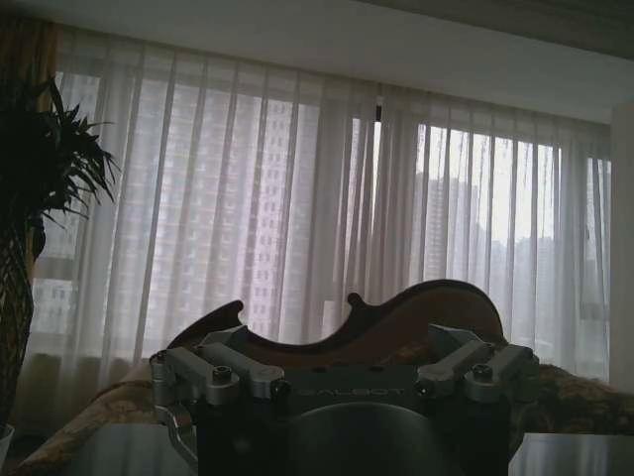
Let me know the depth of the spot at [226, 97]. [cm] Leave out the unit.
245.1
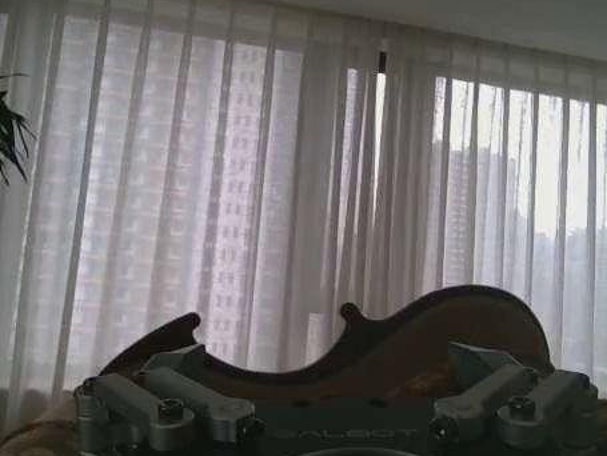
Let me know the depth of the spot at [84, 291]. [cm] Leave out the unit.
228.1
